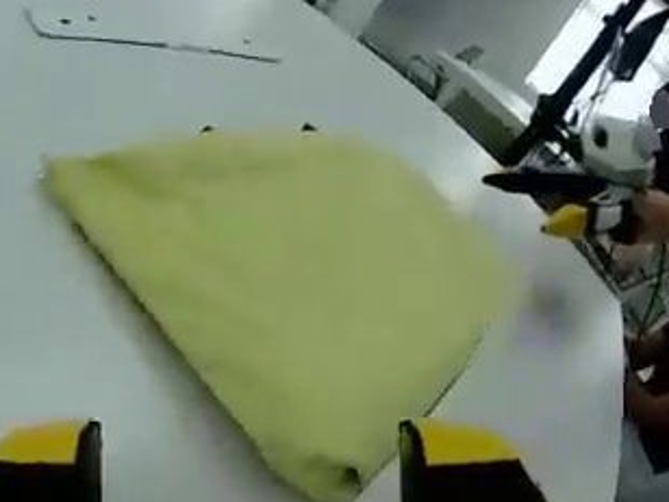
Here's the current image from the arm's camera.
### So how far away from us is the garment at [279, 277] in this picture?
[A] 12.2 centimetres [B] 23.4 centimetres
[B]

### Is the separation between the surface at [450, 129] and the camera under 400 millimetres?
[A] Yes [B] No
[B]

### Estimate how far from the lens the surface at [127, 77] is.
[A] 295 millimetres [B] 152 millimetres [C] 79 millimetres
[A]

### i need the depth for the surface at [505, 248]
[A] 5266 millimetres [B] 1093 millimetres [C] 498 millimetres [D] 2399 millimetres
[C]

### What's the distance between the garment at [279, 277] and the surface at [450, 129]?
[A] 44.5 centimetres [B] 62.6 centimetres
[B]

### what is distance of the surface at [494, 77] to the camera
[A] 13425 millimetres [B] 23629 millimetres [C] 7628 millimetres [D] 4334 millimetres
[D]

